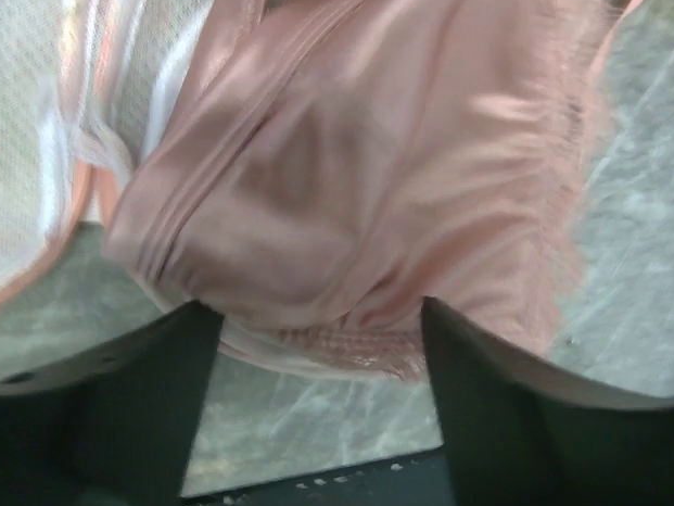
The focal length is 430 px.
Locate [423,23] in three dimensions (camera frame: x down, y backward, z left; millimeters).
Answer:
(-86, -158, -32)

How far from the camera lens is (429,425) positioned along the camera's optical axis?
10.32 inches

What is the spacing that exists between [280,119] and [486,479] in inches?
4.67

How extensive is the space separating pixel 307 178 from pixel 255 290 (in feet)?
0.14

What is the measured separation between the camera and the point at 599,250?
26.9 centimetres

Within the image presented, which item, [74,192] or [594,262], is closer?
[74,192]

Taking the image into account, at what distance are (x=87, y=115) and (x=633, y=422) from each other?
14.1 centimetres

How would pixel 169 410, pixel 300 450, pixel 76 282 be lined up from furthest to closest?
pixel 300 450 > pixel 76 282 > pixel 169 410

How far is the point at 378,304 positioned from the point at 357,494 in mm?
145

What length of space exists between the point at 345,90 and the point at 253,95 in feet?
0.11

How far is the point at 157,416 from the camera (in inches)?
3.87

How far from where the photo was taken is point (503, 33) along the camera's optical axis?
0.18 meters

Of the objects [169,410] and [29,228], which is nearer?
[169,410]

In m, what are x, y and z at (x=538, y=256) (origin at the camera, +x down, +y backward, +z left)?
(0.002, -0.241, -0.115)

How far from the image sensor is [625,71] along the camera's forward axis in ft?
0.73

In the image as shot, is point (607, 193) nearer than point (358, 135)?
No

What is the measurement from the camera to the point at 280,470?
22.5 centimetres

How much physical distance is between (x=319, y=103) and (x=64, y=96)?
78 mm

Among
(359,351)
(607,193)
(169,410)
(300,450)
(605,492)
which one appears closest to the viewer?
(605,492)

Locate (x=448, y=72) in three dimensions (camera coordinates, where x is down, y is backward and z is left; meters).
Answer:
(-0.074, -0.173, -0.046)

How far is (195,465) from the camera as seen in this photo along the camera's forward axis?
201 mm

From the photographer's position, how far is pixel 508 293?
0.22m

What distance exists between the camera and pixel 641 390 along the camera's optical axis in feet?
1.21
